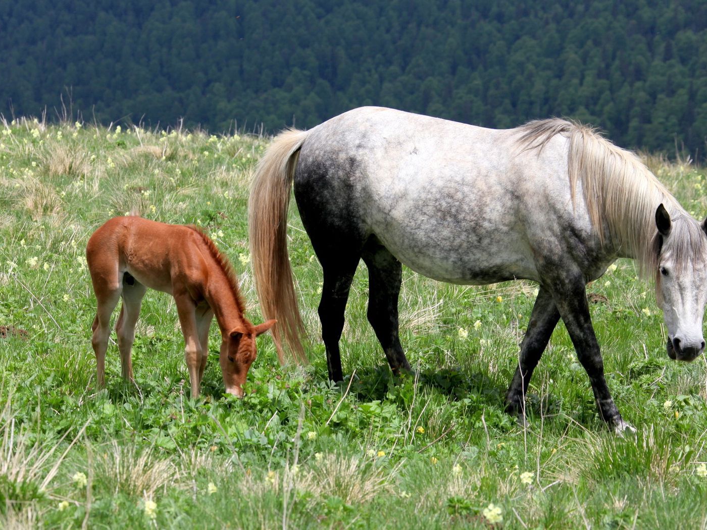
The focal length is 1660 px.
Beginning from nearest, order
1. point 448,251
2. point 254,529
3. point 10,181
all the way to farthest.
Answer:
point 254,529 → point 448,251 → point 10,181

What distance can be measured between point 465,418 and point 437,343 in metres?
2.49

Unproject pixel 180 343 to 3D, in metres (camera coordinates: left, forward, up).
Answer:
(1.37, 13.07, -0.62)

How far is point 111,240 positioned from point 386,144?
7.27 feet

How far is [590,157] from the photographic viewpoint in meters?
10.7

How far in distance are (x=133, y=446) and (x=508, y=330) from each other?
6484 mm

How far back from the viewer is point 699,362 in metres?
13.0

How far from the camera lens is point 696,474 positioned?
8.96m

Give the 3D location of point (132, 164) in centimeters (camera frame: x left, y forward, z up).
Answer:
(322, 2412, 146)

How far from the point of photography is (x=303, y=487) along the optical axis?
787cm

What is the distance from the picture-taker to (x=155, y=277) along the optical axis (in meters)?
10.7

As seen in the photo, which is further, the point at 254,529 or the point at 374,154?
the point at 374,154

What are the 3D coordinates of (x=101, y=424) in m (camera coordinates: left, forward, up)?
(1.47, 9.65, -0.93)

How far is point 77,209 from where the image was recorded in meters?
20.3

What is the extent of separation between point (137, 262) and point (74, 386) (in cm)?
101

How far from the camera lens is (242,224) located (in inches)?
784

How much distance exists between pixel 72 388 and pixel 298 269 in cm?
670

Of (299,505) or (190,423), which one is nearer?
(299,505)

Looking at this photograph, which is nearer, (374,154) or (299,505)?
(299,505)

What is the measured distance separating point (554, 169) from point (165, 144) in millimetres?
16140

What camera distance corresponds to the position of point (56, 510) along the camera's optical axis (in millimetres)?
7101

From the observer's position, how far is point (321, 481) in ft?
26.7

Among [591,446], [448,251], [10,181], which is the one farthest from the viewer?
[10,181]
